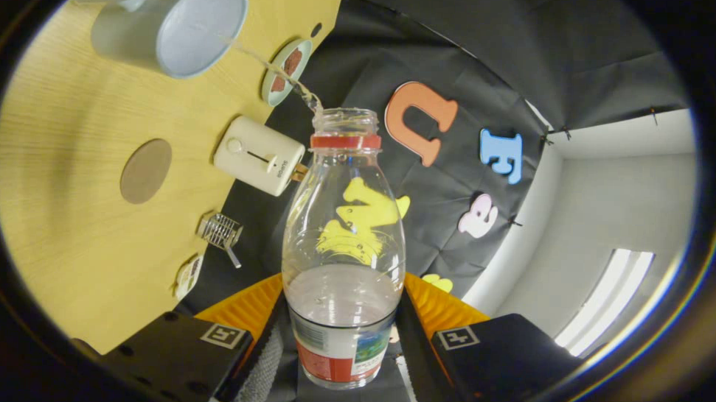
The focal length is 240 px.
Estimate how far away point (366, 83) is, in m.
0.825
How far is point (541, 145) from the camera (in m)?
1.156
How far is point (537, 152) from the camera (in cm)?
114.9
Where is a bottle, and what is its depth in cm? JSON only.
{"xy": [345, 242], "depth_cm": 9.4}
